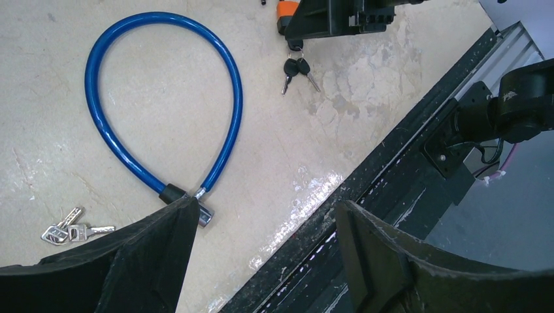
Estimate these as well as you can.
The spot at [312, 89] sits 399mm from the camera.
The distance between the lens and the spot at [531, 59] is 566mm.
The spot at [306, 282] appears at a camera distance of 354mm.
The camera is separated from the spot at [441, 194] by 438mm.
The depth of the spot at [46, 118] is 291mm.
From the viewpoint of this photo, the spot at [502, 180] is 488mm away.
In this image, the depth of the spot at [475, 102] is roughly 490mm.
